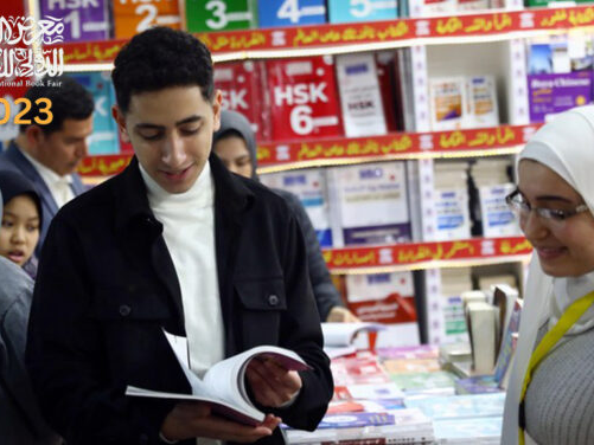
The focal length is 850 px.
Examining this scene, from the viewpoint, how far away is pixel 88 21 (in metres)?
4.33

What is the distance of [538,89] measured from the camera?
14.2ft

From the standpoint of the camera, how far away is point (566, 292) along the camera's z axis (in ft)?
5.70

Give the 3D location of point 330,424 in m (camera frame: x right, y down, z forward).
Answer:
(0.08, 0.47, 2.00)

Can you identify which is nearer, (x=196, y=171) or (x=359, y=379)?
(x=196, y=171)

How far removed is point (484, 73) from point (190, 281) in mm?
3451

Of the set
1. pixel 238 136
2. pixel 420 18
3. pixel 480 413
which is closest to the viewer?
pixel 480 413

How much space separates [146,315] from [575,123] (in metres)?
0.89

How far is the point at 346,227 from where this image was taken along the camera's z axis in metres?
4.45

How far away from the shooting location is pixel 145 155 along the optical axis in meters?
1.53

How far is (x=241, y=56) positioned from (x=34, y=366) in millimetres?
2915

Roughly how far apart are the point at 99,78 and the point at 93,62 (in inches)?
10.5

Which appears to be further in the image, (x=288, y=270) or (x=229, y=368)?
(x=288, y=270)

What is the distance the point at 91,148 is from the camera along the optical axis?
14.4 feet

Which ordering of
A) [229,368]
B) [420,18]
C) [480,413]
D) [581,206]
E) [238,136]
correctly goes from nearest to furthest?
[229,368], [581,206], [480,413], [238,136], [420,18]

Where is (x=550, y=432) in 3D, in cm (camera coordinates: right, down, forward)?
(48, 40, 164)

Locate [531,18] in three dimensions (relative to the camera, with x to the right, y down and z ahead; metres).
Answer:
(1.13, -0.98, 4.12)

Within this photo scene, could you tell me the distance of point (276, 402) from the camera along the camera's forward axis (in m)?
1.47

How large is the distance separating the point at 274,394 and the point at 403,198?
10.1 ft

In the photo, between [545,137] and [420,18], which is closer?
[545,137]

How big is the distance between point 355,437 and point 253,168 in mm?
1528

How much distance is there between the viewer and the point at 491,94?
4.47 m

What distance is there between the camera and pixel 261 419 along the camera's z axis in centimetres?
137
